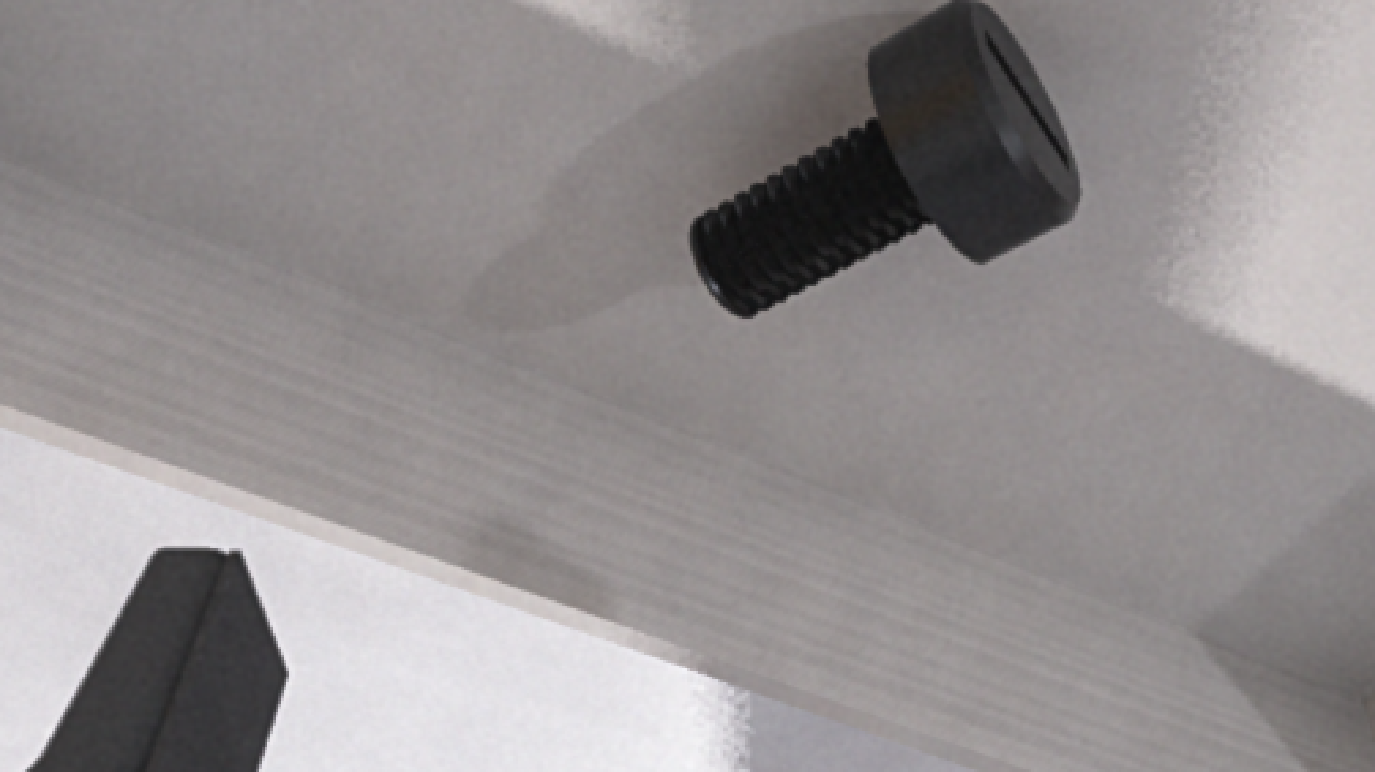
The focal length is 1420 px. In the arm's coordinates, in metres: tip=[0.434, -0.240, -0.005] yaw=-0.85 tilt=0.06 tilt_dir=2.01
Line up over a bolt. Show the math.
Bolt: at (945, 148)
Spot straight below the gripper: (904, 137)
Offset right in the image ≈ 0.005 m
Offset up in the image ≈ 0.005 m
Image right, in the arm's axes = (cos(yaw), sin(yaw)) = (cos(-0.85), sin(-0.85)) = (0.660, -0.751)
Image up, in the arm's axes = (-sin(yaw), cos(yaw)) = (0.751, 0.660)
Move = offset right × image right + offset up × image up = 0.005 × (0.660, -0.751) + 0.005 × (0.751, 0.660) = (0.007, 0.000) m
Goal = tip + move = (0.434, -0.240) + (0.007, 0.000) = (0.441, -0.240) m
Distance to move = √(0.007² + 0.000²) = 0.007 m
Already lined up (within 0.02 m)? 0.007 < 0.02, so yes
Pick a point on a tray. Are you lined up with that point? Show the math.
Tray: at (926, 495)
Spot straight below the gripper: (904, 137)
Offset right in the image ≈ 0.010 m
Offset up in the image ≈ -0.082 m
Image right, in the arm's axes = (cos(yaw), sin(yaw)) = (cos(-0.85), sin(-0.85)) = (0.660, -0.751)
Image up, in the arm's axes = (-sin(yaw), cos(yaw)) = (0.751, 0.660)
Move = offset right × image right + offset up × image up = 0.010 × (0.660, -0.751) + (-0.082) × (0.751, 0.660) = (-0.055, -0.062) m
Goal = tip + move = (0.434, -0.240) + (-0.055, -0.062) = (0.379, -0.302) m
Distance to move = √((-0.055)² + (-0.062)²) = 0.083 m
Lined up (within 0.02 m)? 0.083 ≥ 0.02, so no
